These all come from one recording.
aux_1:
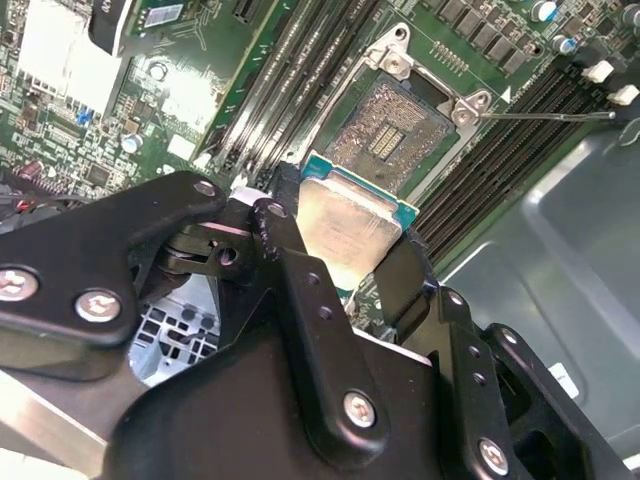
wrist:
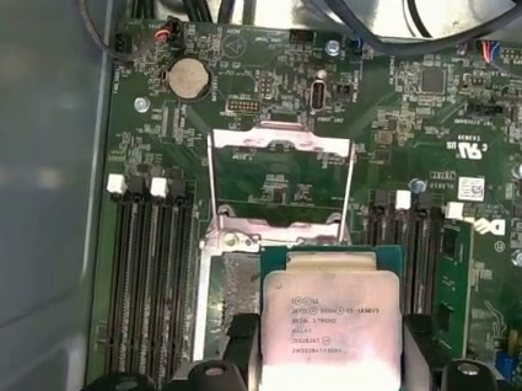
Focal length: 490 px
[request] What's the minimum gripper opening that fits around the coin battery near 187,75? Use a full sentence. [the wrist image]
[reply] Width-wise, the coin battery near 187,75 comes in at 2.2 cm.
